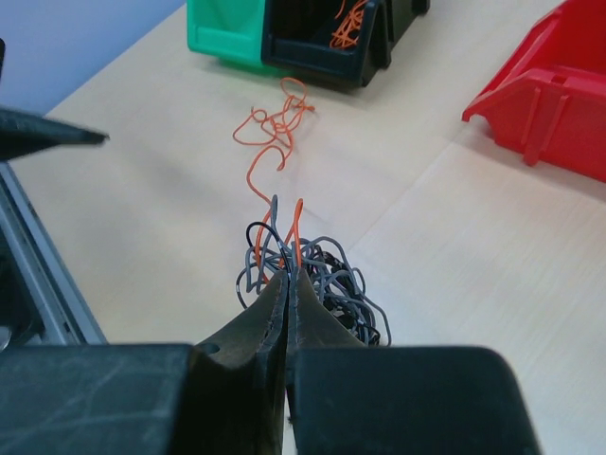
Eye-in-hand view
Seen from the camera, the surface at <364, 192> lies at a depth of 31 cm.
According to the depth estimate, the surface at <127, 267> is 35 cm from the camera.
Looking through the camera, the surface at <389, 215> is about 30 cm away.
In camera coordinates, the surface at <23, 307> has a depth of 35 cm.
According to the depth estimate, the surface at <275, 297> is 11 cm from the camera.
